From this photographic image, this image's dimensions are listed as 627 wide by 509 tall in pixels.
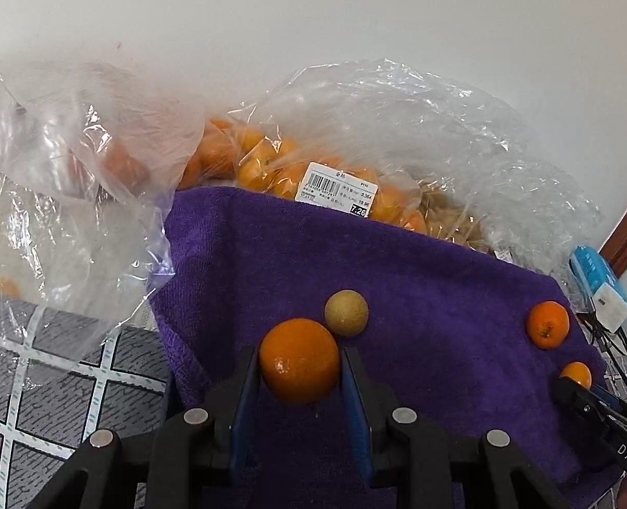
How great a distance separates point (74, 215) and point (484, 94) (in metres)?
0.394

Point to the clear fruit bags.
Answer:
(355, 165)

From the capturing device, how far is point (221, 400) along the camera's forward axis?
0.263ft

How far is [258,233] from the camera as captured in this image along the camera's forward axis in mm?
178

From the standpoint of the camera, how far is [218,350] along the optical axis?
12.3 centimetres

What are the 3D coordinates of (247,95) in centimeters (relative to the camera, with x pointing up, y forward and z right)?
(15.9, 28.1, -6.3)

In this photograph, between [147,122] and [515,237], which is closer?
[147,122]

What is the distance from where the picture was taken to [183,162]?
0.167 metres

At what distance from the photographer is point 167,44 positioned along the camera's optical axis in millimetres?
238

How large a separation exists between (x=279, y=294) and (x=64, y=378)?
12.0cm

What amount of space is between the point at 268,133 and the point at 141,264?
0.547 ft

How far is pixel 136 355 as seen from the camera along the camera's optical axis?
11.9 cm

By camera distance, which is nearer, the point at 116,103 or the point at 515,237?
the point at 116,103

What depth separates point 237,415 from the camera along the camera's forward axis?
7.5 centimetres

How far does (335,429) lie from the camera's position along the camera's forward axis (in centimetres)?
12.6

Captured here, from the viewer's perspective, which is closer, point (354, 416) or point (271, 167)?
point (354, 416)

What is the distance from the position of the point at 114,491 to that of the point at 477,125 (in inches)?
15.00

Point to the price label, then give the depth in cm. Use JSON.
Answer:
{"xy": [337, 189], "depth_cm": 24.3}

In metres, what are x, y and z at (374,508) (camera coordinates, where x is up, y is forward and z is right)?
(-0.106, 0.100, 0.028)

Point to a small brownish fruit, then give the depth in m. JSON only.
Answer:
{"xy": [346, 312], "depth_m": 0.159}
